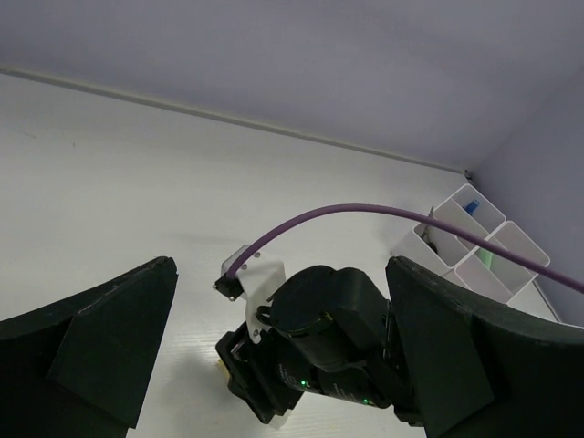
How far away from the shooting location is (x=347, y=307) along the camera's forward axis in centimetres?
21.5

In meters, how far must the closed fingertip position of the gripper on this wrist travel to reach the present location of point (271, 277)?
0.162

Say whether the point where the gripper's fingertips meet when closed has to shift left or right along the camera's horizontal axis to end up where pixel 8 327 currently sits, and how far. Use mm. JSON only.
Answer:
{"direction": "left", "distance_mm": 56}

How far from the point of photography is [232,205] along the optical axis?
57.8 centimetres

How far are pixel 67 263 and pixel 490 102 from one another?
35.66 inches

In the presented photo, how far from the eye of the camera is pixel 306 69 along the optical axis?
0.686m

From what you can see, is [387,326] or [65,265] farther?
[65,265]

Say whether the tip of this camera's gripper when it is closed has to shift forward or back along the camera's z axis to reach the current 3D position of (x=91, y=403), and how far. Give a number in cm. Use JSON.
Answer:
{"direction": "back", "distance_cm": 6.1}

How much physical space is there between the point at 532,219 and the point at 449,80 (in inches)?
15.69

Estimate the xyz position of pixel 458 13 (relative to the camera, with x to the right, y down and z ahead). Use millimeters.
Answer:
(302, -388, 649)

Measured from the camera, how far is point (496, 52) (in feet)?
2.391

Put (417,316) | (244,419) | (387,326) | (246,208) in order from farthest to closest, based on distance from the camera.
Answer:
(246,208) > (244,419) > (387,326) > (417,316)

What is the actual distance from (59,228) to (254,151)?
0.354 meters

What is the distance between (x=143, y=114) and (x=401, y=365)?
1.933ft

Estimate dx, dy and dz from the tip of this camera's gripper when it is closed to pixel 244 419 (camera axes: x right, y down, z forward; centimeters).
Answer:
(-5.0, 20.1, 24.4)

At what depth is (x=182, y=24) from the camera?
0.579 m

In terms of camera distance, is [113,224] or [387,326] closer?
[387,326]

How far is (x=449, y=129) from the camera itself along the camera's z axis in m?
0.879

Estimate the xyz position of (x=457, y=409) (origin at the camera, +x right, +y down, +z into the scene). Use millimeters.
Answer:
(41, 46, 88)

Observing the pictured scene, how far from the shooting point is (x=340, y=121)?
31.56 inches

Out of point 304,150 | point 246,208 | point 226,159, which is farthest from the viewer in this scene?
point 304,150

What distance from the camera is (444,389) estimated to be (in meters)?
0.096

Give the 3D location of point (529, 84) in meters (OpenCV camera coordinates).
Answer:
(0.540, -0.321, 0.810)

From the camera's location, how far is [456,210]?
0.639m

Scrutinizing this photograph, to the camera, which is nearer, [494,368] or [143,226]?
[494,368]

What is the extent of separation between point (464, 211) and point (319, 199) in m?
0.258

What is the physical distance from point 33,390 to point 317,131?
31.03 inches
